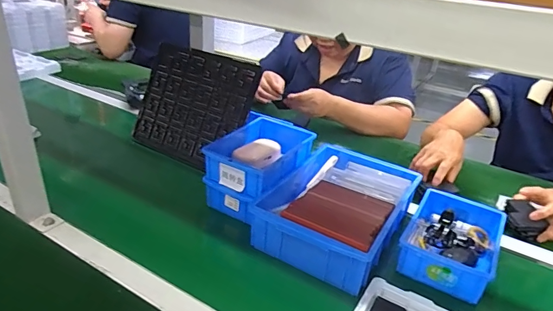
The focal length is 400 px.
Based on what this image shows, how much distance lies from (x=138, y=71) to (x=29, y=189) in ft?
3.086

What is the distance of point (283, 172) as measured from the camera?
0.724 metres

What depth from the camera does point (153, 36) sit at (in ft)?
5.354

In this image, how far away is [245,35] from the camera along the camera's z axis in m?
2.078

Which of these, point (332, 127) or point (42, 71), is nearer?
point (332, 127)

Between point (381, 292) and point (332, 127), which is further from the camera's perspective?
point (332, 127)

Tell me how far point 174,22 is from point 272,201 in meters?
0.987

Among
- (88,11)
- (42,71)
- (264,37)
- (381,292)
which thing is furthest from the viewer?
(264,37)

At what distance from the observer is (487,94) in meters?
1.065

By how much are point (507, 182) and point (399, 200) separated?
447 millimetres

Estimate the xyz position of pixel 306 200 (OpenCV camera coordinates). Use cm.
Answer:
(5.0, 7.7, 68.2)

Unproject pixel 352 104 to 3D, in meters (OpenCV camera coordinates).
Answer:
(0.198, -0.133, 1.059)

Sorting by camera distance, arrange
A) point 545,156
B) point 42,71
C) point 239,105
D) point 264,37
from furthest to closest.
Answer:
point 264,37 > point 42,71 > point 545,156 > point 239,105

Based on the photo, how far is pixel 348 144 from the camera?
3.577 feet

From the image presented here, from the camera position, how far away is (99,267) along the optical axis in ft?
1.958

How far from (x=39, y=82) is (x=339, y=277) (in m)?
1.487

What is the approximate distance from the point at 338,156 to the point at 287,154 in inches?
5.34

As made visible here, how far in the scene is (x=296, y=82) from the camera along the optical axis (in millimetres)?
1293

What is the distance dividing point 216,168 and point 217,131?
0.594 feet

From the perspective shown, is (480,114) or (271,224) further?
(480,114)

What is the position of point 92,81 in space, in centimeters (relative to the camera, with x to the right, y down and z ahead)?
(-66.1, -26.5, 143.4)

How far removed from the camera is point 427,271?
616 mm

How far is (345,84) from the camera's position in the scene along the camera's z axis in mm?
1203
